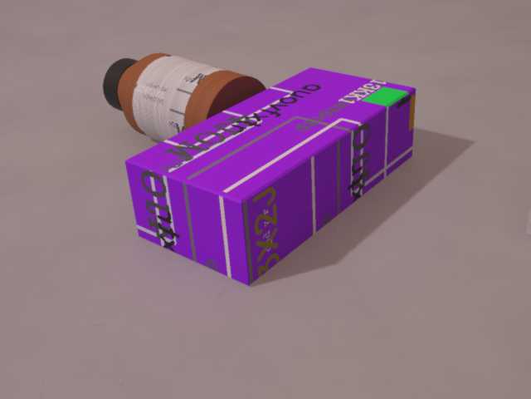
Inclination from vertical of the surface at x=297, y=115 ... 90 degrees
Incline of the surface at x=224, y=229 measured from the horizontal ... 90 degrees
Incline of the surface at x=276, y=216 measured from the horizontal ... 90 degrees
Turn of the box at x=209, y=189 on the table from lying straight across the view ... 51 degrees
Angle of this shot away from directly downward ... 60 degrees
